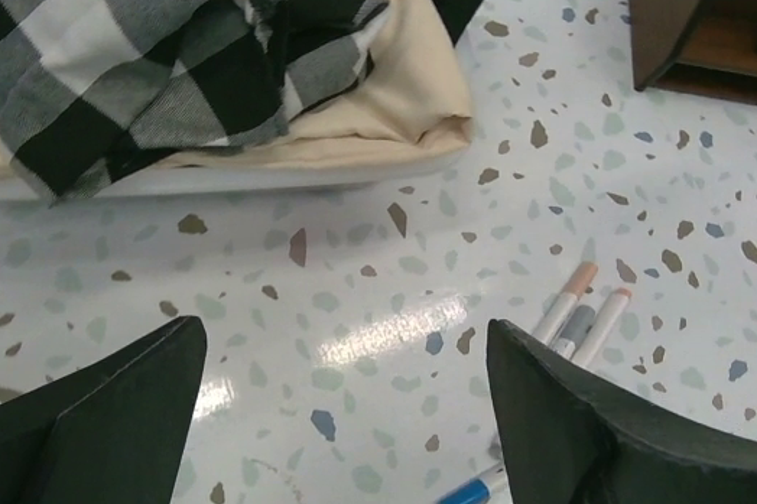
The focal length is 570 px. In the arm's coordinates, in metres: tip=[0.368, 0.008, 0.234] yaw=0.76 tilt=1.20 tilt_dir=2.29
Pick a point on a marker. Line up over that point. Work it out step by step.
Marker: pixel (478, 488)
Going straight down, the gripper lands at: (320, 399)
Gap right in the image ≈ 0.100 m
Gap up in the image ≈ -0.053 m
Image right, in the arm's axes = (cos(yaw), sin(yaw)) = (cos(0.76), sin(0.76)) = (0.725, 0.689)
Image up, in the arm's axes = (-sin(yaw), cos(yaw)) = (-0.689, 0.725)
Move = gap right × image right + gap up × image up = 0.100 × (0.725, 0.689) + (-0.053) × (-0.689, 0.725) = (0.109, 0.030) m
New position = tip + move = (0.368, 0.008) + (0.109, 0.030) = (0.477, 0.038) m
Distance to move = √(0.109² + 0.030²) = 0.113 m
Lined up before the move (within 0.02 m)? 0.113 ≥ 0.02, so no
